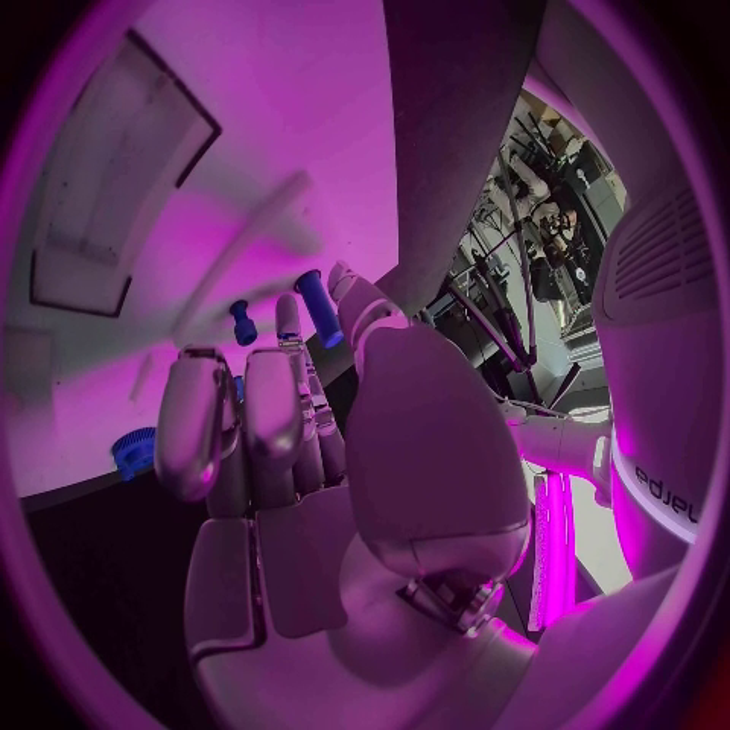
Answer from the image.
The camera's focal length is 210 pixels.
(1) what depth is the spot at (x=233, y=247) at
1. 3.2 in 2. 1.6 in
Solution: 1
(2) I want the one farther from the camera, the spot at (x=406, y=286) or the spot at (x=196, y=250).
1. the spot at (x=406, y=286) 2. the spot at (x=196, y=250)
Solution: 1
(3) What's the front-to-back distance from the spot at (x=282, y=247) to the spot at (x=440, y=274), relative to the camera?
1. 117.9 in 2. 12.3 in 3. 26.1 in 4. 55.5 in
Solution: 2
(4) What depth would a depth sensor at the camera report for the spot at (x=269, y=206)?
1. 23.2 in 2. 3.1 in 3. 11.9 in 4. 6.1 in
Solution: 2
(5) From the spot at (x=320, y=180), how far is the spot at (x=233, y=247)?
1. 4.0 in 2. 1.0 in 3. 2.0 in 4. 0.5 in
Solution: 3
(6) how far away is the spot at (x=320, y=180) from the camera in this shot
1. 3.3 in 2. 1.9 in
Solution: 1
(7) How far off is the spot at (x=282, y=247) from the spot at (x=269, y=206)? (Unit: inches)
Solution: 1.0 in
